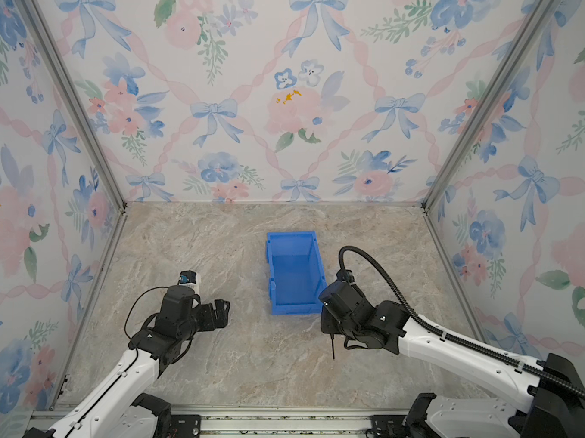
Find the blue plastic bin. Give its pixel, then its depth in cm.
(296, 276), 104.7 cm
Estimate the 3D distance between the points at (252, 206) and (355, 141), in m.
0.425
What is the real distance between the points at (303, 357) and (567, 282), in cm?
61.8
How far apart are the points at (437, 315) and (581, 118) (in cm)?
57.1
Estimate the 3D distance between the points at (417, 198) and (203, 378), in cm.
101.1
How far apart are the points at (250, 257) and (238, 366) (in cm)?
35.3
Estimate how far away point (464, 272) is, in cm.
106.2
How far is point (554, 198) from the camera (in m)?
0.739
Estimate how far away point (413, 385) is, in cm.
82.4
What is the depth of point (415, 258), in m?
1.071
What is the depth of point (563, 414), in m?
0.398
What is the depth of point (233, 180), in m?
1.180
